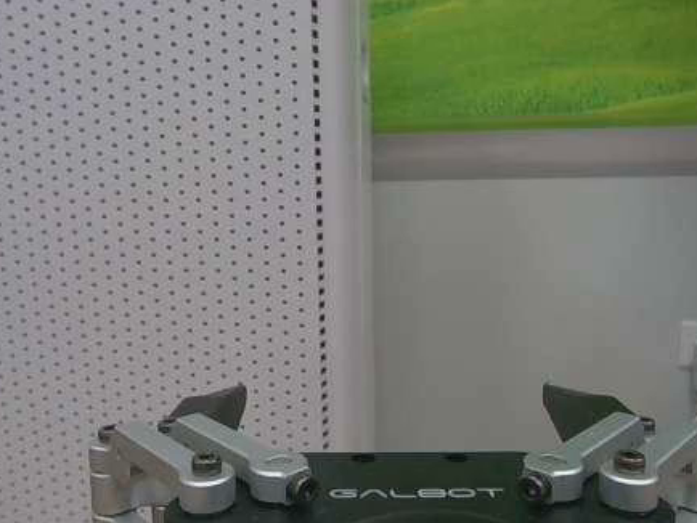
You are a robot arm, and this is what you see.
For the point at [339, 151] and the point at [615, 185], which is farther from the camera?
The point at [615, 185]
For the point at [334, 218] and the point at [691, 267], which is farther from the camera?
The point at [691, 267]
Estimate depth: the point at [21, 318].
Approximately 68.7 cm
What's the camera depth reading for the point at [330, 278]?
Approximately 64.6 cm
